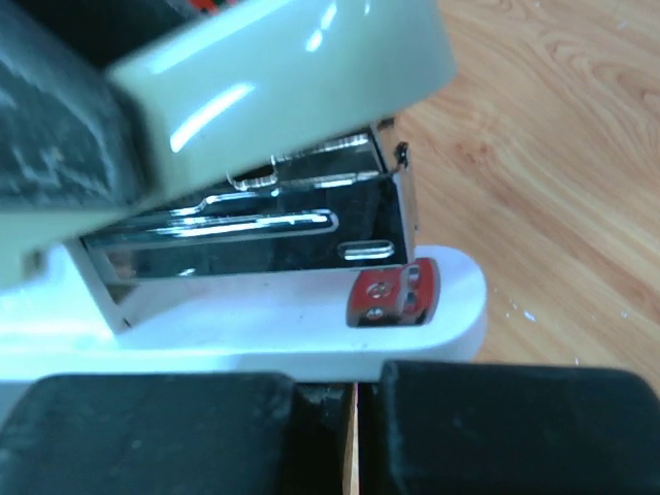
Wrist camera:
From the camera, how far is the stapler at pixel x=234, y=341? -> 74 mm
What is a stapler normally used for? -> It is used to fasten sheets of paper together with staples.
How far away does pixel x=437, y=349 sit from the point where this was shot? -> 66 mm
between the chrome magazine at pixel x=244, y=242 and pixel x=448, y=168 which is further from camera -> Pixel x=448, y=168
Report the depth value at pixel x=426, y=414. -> 32 mm
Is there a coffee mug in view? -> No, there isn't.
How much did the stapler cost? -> Can't tell from the photo.
